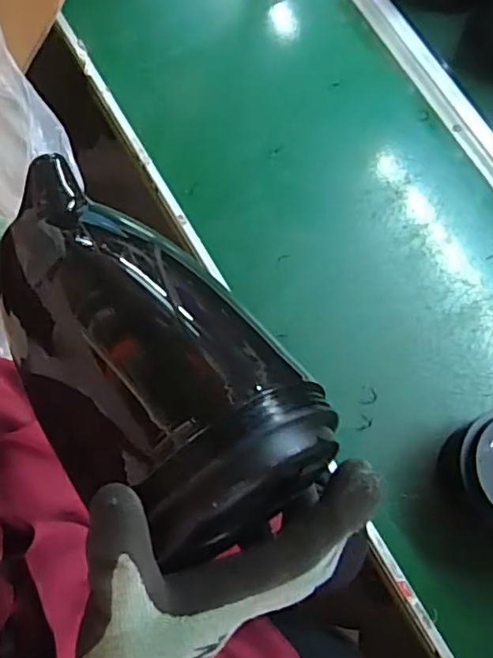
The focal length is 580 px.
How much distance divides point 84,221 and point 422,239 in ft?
1.526

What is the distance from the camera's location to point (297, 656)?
0.533 meters

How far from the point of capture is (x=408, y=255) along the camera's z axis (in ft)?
2.248

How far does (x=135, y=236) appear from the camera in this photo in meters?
0.326

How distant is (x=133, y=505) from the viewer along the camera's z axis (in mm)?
217

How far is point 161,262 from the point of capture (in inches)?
12.71

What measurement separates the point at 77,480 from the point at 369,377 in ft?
1.349

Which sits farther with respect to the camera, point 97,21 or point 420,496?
point 97,21

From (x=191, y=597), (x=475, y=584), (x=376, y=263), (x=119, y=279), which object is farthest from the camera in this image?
(x=376, y=263)

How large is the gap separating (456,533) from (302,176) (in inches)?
16.67

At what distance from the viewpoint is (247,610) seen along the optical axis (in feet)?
0.847

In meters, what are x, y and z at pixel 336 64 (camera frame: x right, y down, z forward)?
(0.107, -0.322, 0.756)

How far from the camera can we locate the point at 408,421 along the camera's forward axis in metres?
0.624

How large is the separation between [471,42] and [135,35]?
0.422 meters

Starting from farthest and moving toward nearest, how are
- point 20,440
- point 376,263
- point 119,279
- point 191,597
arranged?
1. point 376,263
2. point 20,440
3. point 119,279
4. point 191,597

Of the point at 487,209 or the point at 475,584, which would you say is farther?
the point at 487,209

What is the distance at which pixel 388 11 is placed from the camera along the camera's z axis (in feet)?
2.654

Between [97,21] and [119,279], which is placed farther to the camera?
[97,21]

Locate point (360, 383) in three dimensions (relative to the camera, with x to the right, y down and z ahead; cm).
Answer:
(11.8, 5.9, 63.0)

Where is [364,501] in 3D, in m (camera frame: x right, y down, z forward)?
(0.052, 0.078, 0.265)

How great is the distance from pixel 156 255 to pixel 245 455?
0.140 m

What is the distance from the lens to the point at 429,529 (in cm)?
60.5

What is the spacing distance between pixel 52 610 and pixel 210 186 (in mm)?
478
